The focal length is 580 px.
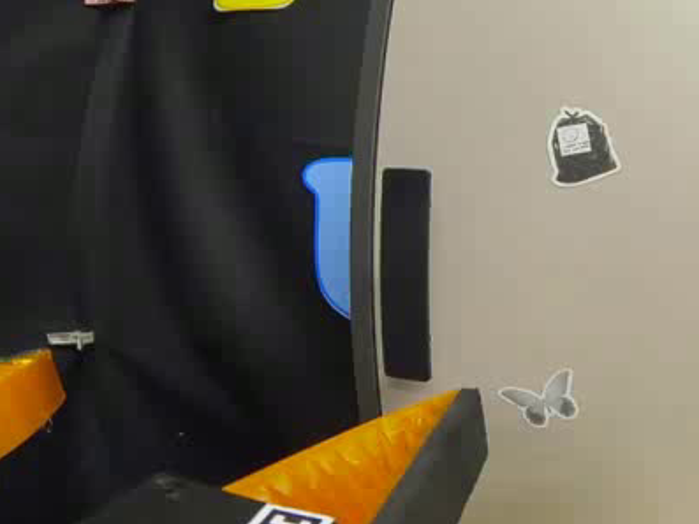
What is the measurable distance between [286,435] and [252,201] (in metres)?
0.497

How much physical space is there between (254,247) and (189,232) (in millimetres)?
128

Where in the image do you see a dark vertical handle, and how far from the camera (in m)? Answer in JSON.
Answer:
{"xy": [405, 273], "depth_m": 0.371}

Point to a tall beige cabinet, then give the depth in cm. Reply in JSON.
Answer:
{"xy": [654, 194], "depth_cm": 28.8}

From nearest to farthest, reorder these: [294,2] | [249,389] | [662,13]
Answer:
[662,13] → [294,2] → [249,389]

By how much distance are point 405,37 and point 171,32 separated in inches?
29.77

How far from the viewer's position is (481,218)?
0.345m

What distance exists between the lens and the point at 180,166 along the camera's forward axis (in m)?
0.964

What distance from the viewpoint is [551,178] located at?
31.9cm

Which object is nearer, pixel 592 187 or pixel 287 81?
pixel 592 187

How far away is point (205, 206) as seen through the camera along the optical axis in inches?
38.13

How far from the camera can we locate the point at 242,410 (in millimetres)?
1070

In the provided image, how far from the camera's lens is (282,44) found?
892mm

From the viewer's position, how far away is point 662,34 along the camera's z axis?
27.0 cm

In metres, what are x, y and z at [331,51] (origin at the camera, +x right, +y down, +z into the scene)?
(-0.047, -0.378, 0.879)

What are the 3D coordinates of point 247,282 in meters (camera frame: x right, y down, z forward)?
(-0.181, 0.045, 0.983)

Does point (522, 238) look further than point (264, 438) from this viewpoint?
No

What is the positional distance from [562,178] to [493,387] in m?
0.161

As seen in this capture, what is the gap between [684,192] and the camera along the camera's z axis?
0.278 meters
